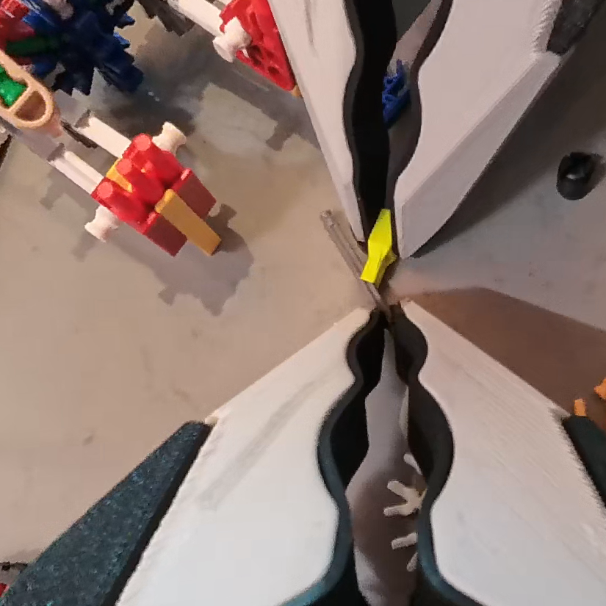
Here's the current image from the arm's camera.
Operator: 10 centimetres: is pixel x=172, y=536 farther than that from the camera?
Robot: no
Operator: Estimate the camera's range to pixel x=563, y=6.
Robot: 9.8 centimetres
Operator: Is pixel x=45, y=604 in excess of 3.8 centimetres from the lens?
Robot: yes
